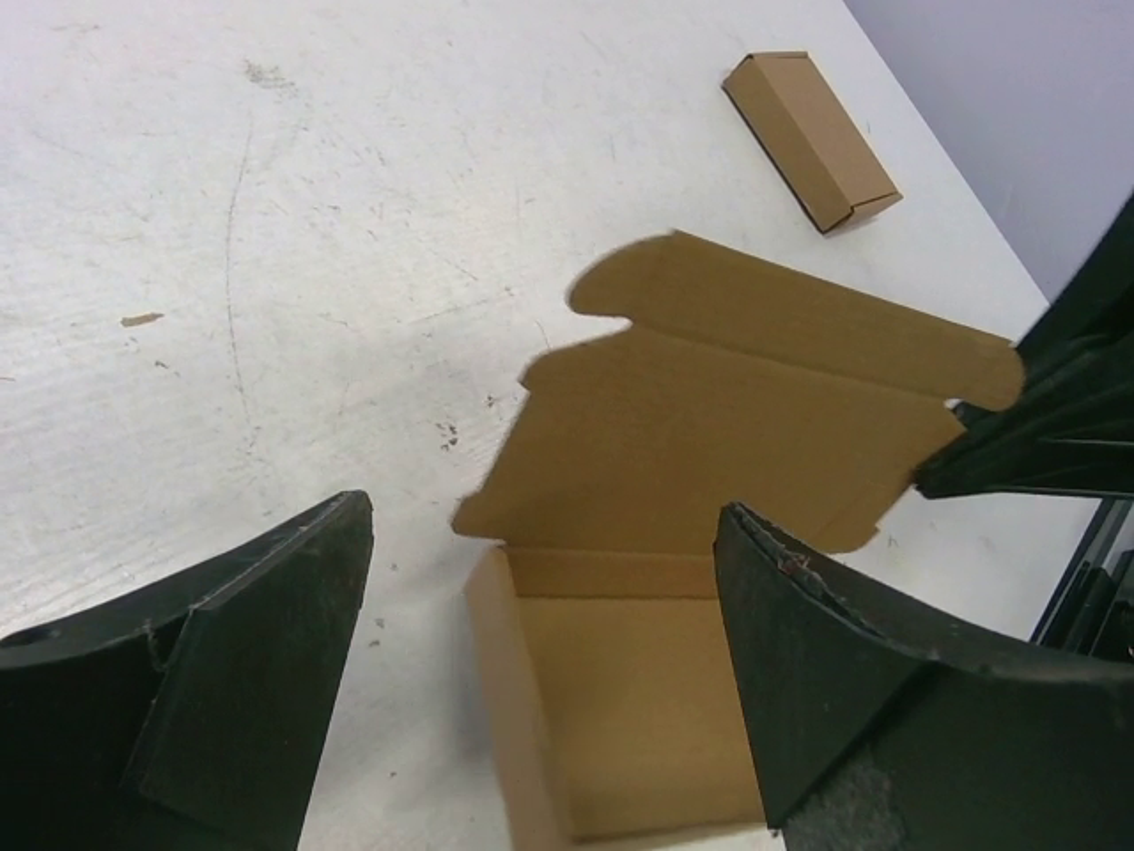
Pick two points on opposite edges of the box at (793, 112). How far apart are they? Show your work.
True span ≈ 13.2 cm
Edge pixels: (755, 55), (863, 217)
Span in the image = √((863 - 755)² + (217 - 55)²) = 195 px
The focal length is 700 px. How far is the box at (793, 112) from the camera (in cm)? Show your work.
Depth = focal length × true span / span in the image = 700 × 13.2 / 195 = 47.4 cm
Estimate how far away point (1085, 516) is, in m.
0.524
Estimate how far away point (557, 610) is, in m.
0.232
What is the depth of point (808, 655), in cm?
9.0
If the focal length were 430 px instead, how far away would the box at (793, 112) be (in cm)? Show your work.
Depth = focal length × true span / span in the image = 430 × 13.2 / 195 = 29.1 cm
